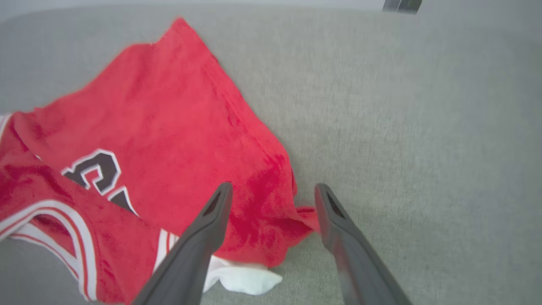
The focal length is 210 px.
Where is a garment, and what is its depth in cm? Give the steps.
Position in the image: (169, 127)
Edges: (49, 249), (268, 130)
Size in the image = √((268 - 49)² + (249 - 130)²) = 249 px
Physical size ≈ 25.8 cm
Distance = focal length × physical size / size in the image = 210 × 25.8 / 249 = 21.8 cm
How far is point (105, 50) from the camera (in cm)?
28.3
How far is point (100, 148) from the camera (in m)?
0.214
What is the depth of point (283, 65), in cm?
23.8
